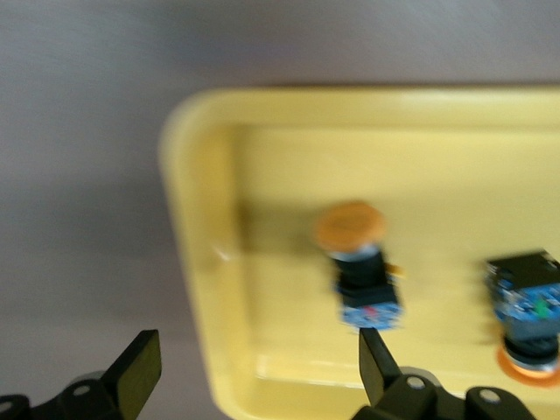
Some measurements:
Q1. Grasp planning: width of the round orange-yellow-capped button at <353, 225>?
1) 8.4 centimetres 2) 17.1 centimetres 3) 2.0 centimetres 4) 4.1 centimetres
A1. 4

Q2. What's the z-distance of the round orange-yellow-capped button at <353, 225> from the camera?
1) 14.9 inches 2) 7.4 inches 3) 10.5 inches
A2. 2

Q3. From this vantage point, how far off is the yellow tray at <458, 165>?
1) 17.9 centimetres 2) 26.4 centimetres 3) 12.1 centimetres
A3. 1

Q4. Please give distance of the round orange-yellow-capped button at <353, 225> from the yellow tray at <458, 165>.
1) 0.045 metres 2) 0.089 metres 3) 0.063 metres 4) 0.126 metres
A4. 3

